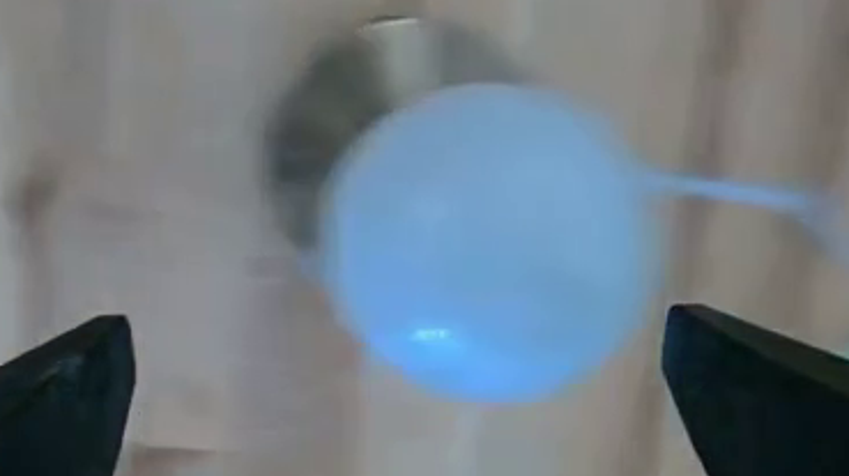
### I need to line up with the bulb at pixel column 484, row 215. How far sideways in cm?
Right: 1.7 cm.

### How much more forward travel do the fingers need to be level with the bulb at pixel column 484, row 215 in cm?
Approx. 2.7 cm.

